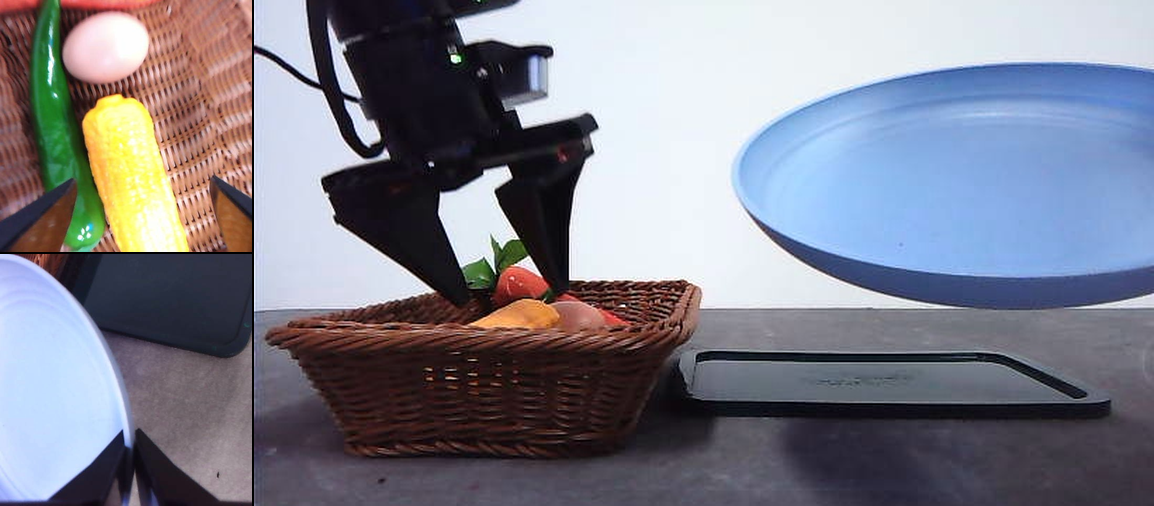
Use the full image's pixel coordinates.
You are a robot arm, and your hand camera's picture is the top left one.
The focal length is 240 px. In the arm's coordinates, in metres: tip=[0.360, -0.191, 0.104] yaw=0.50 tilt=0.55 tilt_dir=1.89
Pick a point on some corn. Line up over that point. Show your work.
Corn: pixel (129, 183)
Spot straight below the gripper: (142, 181)
Offset right in the image ≈ -0.008 m
Offset up in the image ≈ -0.002 m
Image right, in the arm's axes = (cos(yaw), sin(yaw)) = (cos(0.50), sin(0.50)) = (0.878, 0.479)
Image up, in the arm's axes = (-sin(yaw), cos(yaw)) = (-0.479, 0.878)
Move = offset right * image right + offset up * image up = -0.008 * (0.878, 0.479) + (-0.002) * (-0.479, 0.878) = (-0.006, -0.006) m
Goal = tip + move = (0.360, -0.191) + (-0.006, -0.006) = (0.354, -0.197) m
Distance to move = sqrt((-0.006)^2 + (-0.006)^2) = 0.008 m
Lined up already (within 0.02 m)? 0.008 < 0.02, so yes
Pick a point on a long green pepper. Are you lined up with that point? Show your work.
Long green pepper: pixel (51, 121)
Spot straight below the gripper: (142, 181)
Offset right in the image ≈ -0.059 m
Offset up in the image ≈ 0.039 m
Image right, in the arm's axes = (cos(yaw), sin(yaw)) = (cos(0.50), sin(0.50)) = (0.878, 0.479)
Image up, in the arm's axes = (-sin(yaw), cos(yaw)) = (-0.479, 0.878)
Move = offset right * image right + offset up * image up = -0.059 * (0.878, 0.479) + 0.039 * (-0.479, 0.878) = (-0.070, 0.006) m
Goal = tip + move = (0.360, -0.191) + (-0.070, 0.006) = (0.290, -0.185) m
Distance to move = sqrt((-0.070)^2 + 0.006^2) = 0.070 m
Lined up (within 0.02 m)? 0.070 >= 0.02, so no
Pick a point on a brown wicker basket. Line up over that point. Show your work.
Brown wicker basket: pixel (224, 130)
Spot straight below the gripper: (142, 181)
Offset right in the image ≈ 0.073 m
Offset up in the image ≈ 0.038 m
Image right, in the arm's axes = (cos(yaw), sin(yaw)) = (cos(0.50), sin(0.50)) = (0.878, 0.479)
Image up, in the arm's axes = (-sin(yaw), cos(yaw)) = (-0.479, 0.878)
Move = offset right * image right + offset up * image up = 0.073 * (0.878, 0.479) + 0.038 * (-0.479, 0.878) = (0.046, 0.068) m
Goal = tip + move = (0.360, -0.191) + (0.046, 0.068) = (0.406, -0.123) m
Distance to move = sqrt(0.046^2 + 0.068^2) = 0.082 m
Lined up already (within 0.02 m)? 0.082 >= 0.02, so no
